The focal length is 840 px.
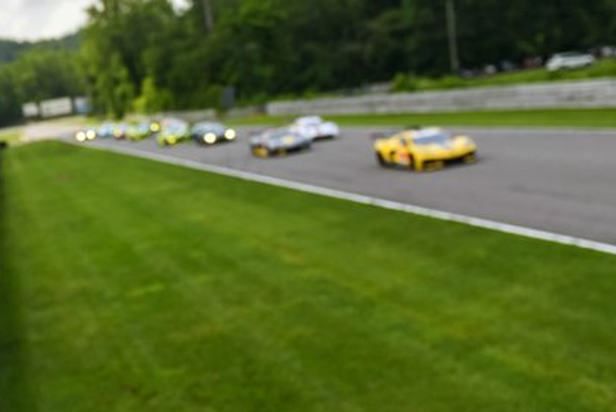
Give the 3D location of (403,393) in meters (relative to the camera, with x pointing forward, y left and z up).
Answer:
(8.19, -0.85, -1.76)

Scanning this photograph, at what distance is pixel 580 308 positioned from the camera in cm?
1032

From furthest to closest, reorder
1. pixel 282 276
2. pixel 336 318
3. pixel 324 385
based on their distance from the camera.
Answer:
pixel 282 276 → pixel 336 318 → pixel 324 385

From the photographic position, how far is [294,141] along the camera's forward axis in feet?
119

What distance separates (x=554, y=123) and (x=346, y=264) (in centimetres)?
2087

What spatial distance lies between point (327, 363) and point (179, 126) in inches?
2075

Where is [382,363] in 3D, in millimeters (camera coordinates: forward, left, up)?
(9111, -739, -1650)

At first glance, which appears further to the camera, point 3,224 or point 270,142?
point 270,142

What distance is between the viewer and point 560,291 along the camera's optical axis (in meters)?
11.0

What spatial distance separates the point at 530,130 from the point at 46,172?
25.9m

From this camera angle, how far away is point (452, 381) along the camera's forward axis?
8.39 m

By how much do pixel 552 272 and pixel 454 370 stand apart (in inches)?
150

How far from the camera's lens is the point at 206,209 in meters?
22.6

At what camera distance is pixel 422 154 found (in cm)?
2481

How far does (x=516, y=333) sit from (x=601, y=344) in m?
0.88

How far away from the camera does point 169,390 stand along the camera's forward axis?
352 inches

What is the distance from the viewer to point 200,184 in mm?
29222

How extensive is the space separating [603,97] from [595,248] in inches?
1037

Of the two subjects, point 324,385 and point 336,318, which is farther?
point 336,318

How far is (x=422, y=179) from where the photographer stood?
74.3ft

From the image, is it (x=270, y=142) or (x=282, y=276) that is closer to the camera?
(x=282, y=276)

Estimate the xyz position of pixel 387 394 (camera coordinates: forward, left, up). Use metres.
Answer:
(8.20, -0.71, -1.78)

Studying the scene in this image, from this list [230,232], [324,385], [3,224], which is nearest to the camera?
[324,385]
